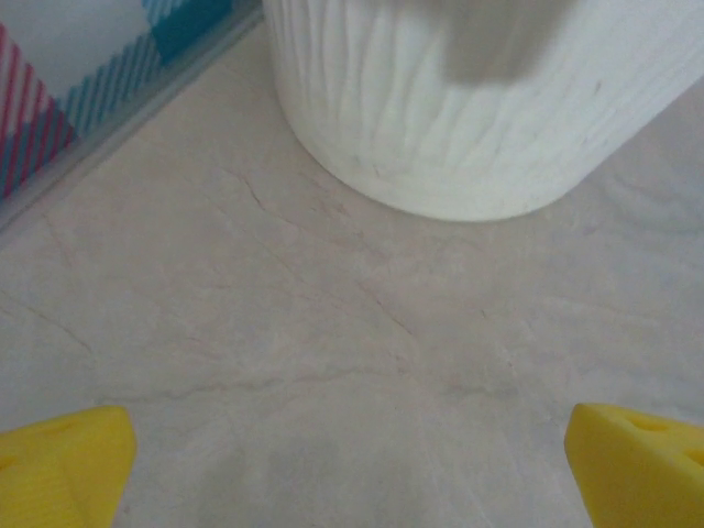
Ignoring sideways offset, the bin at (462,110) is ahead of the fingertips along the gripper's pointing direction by 4.1 in.
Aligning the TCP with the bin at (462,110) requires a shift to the right.
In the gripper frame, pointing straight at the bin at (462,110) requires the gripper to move up.
